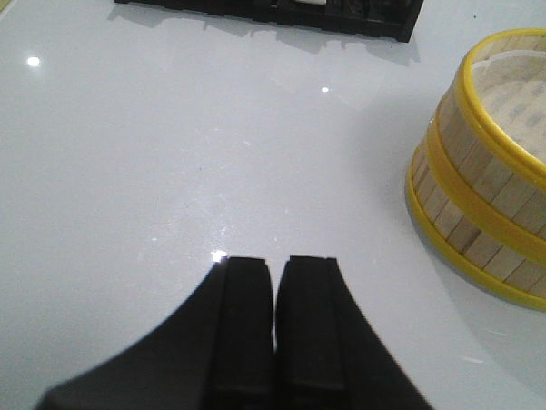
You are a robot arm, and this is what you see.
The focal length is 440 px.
Prompt: In this picture, how far from the camera is the spot at pixel (427, 185) (inches)? Number only.
Response: 15.3

Prompt: In this picture, how far from the camera is the spot at pixel (103, 249) (inches)? Number only.
Response: 14.2

Prompt: farther from camera: the spot at pixel (86, 247) than the spot at pixel (335, 391)?
Response: yes

Prompt: Depth estimate for the spot at pixel (223, 171), please. I need it in inches. Number only.
Response: 16.7

